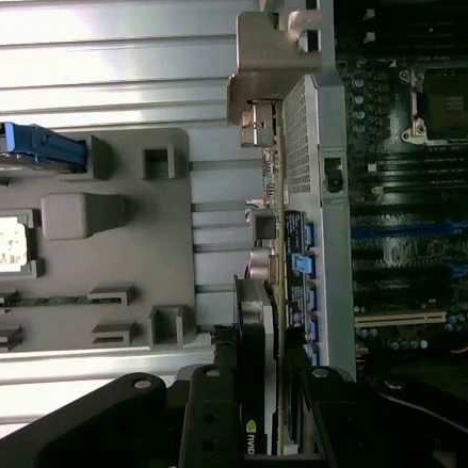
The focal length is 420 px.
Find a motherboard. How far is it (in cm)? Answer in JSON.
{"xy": [463, 89], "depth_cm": 38.8}
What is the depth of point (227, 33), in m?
0.398
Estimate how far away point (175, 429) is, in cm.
9.8
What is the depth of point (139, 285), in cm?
40.6
